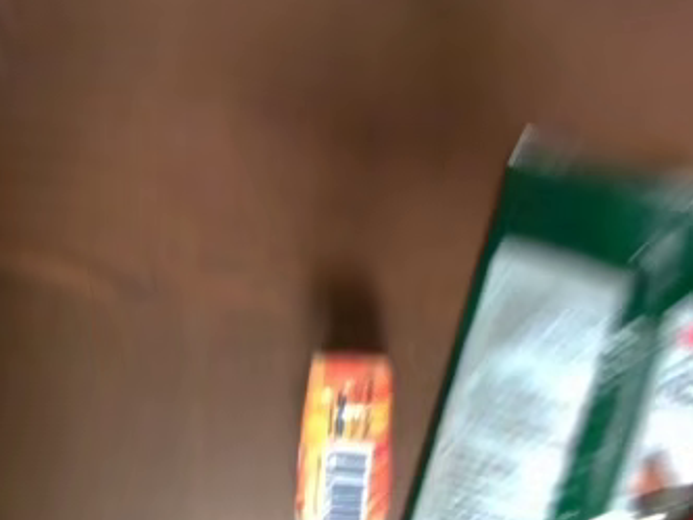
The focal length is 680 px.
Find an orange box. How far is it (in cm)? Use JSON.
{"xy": [343, 493], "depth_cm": 21.1}
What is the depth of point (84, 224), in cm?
26.6
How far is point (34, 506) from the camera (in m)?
0.263
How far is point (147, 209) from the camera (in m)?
0.266
